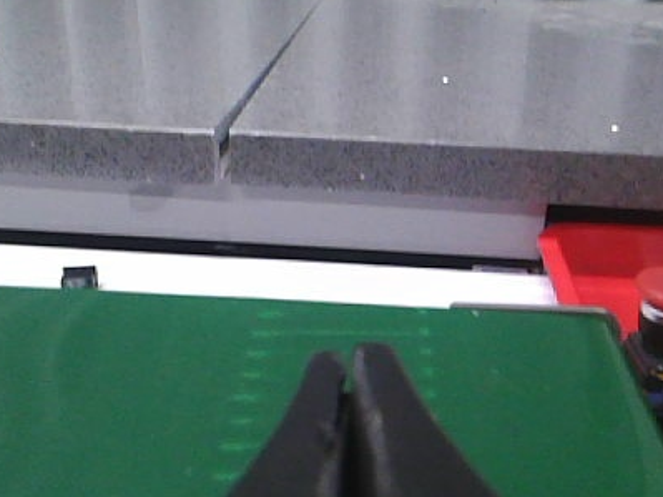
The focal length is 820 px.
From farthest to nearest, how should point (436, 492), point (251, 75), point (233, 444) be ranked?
point (251, 75), point (233, 444), point (436, 492)

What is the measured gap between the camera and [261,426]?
12.40 inches

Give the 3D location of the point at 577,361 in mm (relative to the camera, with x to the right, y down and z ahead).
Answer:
(106, 48, 355)

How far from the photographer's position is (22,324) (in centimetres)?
37.3

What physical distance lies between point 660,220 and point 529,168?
0.327 ft

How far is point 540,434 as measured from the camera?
0.313 meters

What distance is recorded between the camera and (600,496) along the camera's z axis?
0.285 m

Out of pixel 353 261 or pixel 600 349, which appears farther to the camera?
pixel 353 261

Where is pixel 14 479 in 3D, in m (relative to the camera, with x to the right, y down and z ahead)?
(-0.108, 0.078, 0.289)

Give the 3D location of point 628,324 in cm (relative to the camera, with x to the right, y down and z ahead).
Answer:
(18.3, 4.7, 50.8)

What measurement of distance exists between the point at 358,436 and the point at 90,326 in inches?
11.92

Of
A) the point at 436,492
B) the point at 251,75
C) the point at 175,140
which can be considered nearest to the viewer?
the point at 436,492

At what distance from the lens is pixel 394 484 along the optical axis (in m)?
0.080

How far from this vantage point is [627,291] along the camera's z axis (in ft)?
1.784

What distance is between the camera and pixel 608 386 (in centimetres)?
34.0

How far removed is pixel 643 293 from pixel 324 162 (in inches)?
8.80

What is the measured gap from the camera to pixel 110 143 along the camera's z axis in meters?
0.545

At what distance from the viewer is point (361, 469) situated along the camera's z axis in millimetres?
91

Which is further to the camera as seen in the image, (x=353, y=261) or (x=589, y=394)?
(x=353, y=261)

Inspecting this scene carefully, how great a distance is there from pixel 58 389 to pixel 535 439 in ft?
0.608

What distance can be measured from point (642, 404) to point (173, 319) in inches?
8.00

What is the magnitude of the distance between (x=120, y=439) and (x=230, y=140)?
0.270m
